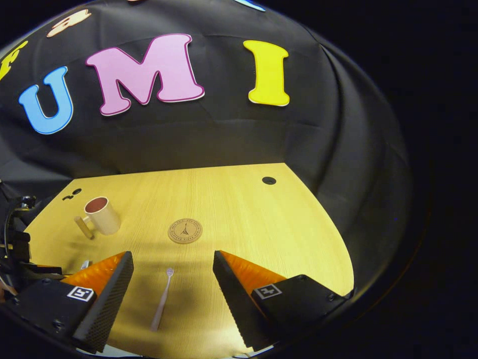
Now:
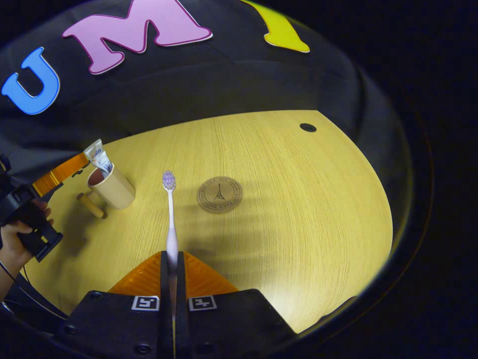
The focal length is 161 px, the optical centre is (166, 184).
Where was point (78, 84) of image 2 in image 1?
[88, 118]
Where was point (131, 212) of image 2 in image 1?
[115, 238]
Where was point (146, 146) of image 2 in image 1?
[132, 185]
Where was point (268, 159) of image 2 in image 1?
[228, 207]
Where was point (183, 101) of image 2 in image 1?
[169, 153]
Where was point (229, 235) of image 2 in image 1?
[188, 260]
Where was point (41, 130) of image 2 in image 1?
[43, 149]
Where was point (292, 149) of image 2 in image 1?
[250, 199]
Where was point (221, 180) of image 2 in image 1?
[188, 221]
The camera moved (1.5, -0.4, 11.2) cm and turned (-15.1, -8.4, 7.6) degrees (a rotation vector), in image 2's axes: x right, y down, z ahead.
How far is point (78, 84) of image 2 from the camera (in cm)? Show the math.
Same point in image 1: (88, 118)
Lens distortion: too large to triangulate
Depth ≈ 36.7 cm
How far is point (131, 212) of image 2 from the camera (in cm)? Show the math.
Same point in image 1: (115, 238)
Lens distortion: too large to triangulate
Depth ≈ 36.5 cm
